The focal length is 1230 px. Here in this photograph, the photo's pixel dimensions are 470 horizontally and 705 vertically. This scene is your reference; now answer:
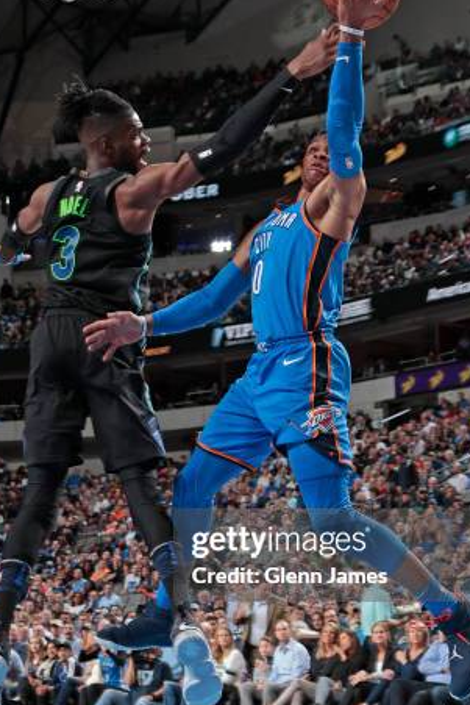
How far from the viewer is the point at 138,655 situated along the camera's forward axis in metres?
14.5

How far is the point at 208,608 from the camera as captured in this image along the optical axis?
13.0 meters

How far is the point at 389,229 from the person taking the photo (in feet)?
120

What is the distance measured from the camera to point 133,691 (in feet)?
48.0

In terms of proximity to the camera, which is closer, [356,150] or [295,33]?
[356,150]

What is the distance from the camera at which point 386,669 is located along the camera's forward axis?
12165 mm

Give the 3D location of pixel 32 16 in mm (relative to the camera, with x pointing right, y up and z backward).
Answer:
(-7235, 11960, -44452)

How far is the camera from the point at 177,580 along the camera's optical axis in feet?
13.8

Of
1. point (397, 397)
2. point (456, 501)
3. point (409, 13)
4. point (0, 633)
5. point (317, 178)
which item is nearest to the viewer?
point (0, 633)

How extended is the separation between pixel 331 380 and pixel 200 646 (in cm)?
148

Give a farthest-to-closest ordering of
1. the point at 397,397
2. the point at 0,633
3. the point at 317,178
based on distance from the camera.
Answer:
the point at 397,397
the point at 317,178
the point at 0,633

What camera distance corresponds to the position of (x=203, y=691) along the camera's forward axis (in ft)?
13.3

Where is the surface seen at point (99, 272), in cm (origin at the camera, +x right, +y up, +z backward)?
(-50, 29, -453)

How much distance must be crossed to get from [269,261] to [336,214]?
0.35 metres

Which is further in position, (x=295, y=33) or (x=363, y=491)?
(x=295, y=33)

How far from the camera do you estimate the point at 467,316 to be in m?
31.8

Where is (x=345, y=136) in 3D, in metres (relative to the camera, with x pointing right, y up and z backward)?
(0.43, 0.84, -4.84)

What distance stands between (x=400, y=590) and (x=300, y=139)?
94.5ft

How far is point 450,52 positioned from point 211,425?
115 feet

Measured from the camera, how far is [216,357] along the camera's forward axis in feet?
122

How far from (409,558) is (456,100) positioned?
31.8 metres

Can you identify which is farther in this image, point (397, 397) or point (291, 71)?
point (397, 397)

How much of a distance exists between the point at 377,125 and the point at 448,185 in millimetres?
2799
